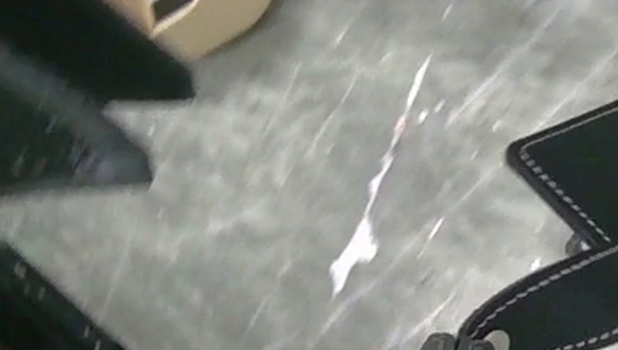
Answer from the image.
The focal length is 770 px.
<question>farther from camera: the surface at <500, 209> than the surface at <546, 152>? Write 1 for yes and 0 for no.</question>
<answer>1</answer>
<question>Find how much deeper the surface at <279, 283> is than the surface at <535, 327> in this image.</question>
<answer>23.3 cm</answer>
<question>What is the direct line distance between the surface at <279, 283> and the surface at <546, 152>?</question>
<answer>20.8 cm</answer>
<question>How far back from the lens is the surface at <615, 165>?</question>
<answer>19.3 cm</answer>
<question>what is distance of the surface at <382, 15> to the camera</question>
<answer>34.6 cm</answer>
<question>Find out if the surface at <345, 267> is farther than 50 cm from the camera
Write 1 for yes and 0 for no.</question>
<answer>0</answer>
<question>How far apart are the surface at <500, 209> and the surface at <535, 327> in real space, point to point?</question>
<answer>15.7 cm</answer>
